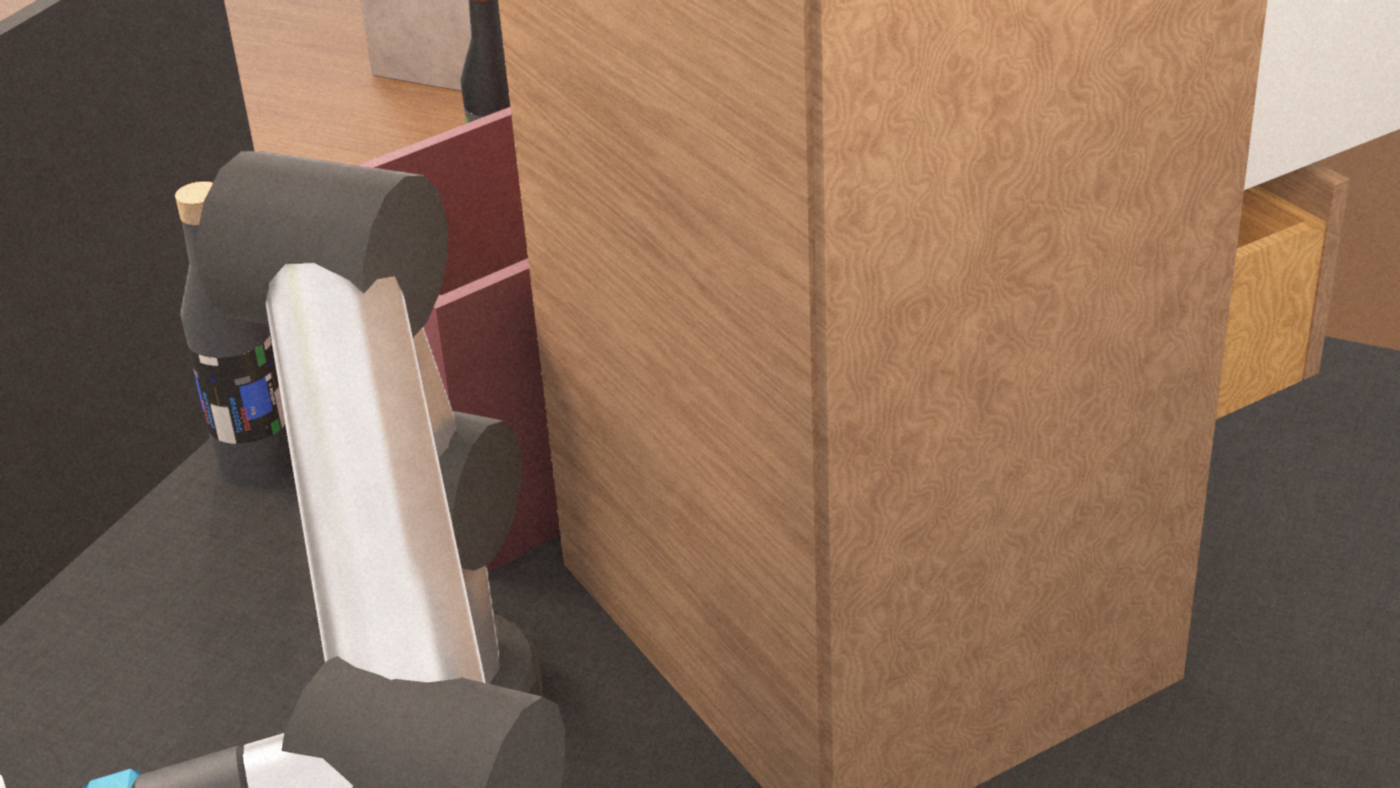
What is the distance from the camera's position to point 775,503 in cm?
102.1

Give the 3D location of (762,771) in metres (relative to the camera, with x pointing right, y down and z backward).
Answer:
(0.037, 0.225, -1.164)

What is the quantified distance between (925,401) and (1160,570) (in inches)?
10.37

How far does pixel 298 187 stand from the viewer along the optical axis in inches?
38.04

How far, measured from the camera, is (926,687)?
1092 millimetres

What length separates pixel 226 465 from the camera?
1.44 m

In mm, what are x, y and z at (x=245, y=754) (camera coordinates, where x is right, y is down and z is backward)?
(-192, 152, -827)

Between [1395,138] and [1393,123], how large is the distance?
0.67m

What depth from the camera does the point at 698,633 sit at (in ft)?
3.87

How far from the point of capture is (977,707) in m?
1.13

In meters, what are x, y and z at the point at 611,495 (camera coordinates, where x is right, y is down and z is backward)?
(-0.056, 0.064, -1.227)

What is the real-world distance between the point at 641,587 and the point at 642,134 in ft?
1.12

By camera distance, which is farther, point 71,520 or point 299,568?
point 71,520

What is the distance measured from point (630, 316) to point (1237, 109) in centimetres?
34.6

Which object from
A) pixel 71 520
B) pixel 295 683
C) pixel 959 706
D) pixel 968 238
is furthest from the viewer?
pixel 71 520

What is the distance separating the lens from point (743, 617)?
3.642 ft

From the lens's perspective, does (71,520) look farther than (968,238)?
Yes

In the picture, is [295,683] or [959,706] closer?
[959,706]

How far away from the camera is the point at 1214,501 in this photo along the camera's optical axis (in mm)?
1374

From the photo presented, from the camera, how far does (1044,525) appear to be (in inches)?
42.46

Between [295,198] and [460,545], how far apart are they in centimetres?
23.6

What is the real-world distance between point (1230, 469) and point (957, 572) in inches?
16.70

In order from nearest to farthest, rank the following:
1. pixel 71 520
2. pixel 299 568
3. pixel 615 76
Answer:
pixel 615 76, pixel 299 568, pixel 71 520
